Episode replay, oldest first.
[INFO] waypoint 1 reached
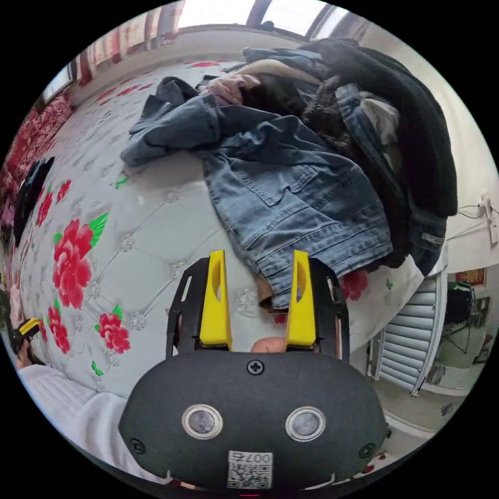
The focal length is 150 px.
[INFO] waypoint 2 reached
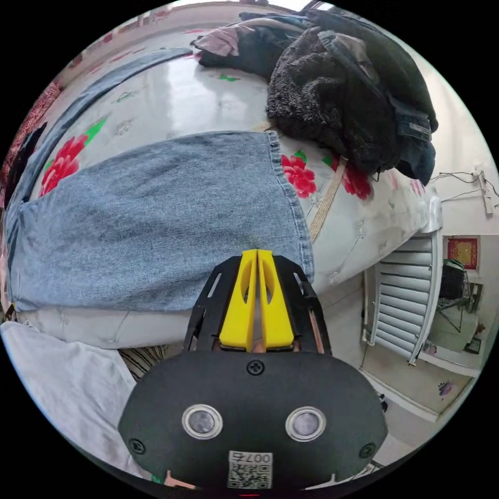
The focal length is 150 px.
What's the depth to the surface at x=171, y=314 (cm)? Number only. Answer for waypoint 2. 15.7
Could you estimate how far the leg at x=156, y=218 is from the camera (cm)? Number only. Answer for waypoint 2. 14.0
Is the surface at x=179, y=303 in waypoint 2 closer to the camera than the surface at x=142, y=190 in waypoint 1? Yes
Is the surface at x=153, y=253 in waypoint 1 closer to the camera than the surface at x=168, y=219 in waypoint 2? No
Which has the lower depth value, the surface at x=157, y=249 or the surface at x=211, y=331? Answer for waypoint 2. surface at x=211, y=331
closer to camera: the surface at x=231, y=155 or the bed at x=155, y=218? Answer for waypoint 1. bed at x=155, y=218
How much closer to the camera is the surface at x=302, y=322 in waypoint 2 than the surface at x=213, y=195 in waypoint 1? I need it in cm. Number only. 20.4
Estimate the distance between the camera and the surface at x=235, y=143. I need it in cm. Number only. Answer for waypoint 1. 27.6
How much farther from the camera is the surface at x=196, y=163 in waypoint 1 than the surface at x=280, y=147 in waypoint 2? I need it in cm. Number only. 8.4
